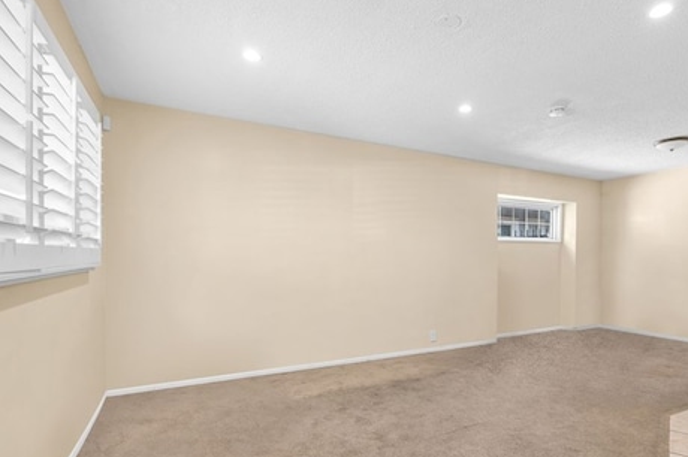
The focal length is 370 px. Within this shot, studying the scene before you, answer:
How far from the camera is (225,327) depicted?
3578mm

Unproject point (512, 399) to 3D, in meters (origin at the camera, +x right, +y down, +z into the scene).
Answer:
(1.38, 1.40, 2.79)

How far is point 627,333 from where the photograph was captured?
5.09 m

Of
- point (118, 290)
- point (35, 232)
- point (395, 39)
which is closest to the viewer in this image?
point (35, 232)

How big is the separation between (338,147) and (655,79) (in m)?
2.81

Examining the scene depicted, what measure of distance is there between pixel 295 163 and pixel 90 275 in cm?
195

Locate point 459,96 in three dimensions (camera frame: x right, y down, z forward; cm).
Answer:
(95, -105, 299)

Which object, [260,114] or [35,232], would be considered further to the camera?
[260,114]

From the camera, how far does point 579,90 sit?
2.73 m

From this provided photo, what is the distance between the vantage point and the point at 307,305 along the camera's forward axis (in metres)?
3.88

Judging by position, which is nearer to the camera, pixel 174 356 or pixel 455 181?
pixel 174 356

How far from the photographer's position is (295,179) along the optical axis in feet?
12.9

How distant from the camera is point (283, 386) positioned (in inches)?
131

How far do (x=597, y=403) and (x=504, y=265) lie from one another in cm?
286

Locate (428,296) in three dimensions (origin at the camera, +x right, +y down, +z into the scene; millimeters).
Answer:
(1063, 846, 4435)

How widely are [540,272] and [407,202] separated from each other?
279cm

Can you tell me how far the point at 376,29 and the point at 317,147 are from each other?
6.31 ft

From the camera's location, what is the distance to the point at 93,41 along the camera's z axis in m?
2.60

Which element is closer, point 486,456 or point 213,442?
point 486,456

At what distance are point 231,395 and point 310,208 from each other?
6.16ft

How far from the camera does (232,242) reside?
3.67m

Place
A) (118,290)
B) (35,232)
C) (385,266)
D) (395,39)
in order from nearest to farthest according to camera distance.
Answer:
1. (35,232)
2. (395,39)
3. (118,290)
4. (385,266)

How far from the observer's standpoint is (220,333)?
3559 mm
